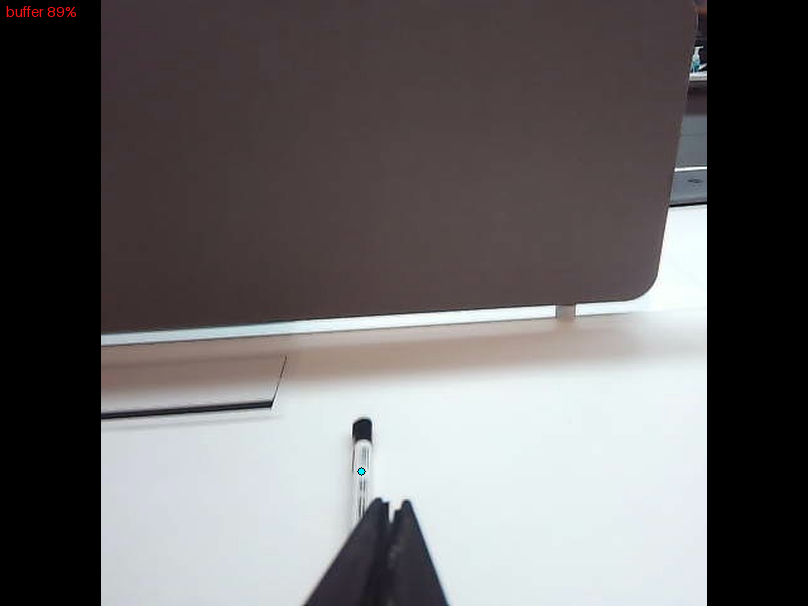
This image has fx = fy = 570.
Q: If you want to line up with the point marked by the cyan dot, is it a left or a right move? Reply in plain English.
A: Should be left.
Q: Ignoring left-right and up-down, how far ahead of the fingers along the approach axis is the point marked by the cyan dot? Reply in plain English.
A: About 0.245 m, forward only.
